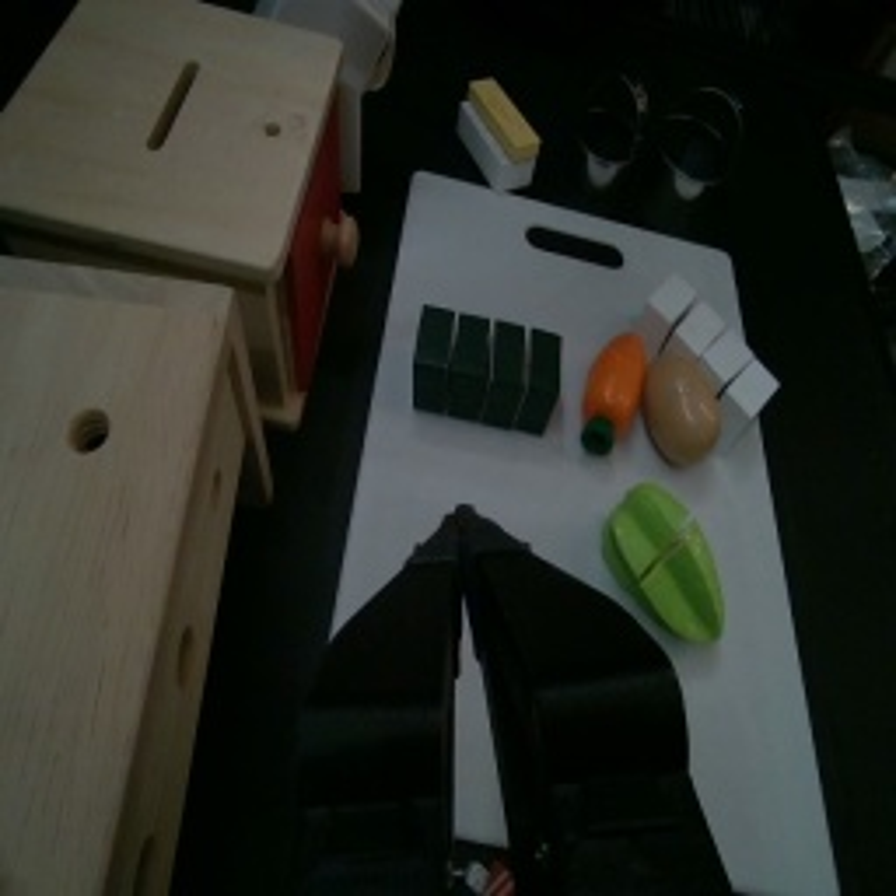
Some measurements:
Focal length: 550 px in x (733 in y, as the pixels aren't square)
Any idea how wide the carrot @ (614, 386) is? 3.3 cm
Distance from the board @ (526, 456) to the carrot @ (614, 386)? 6.0 cm
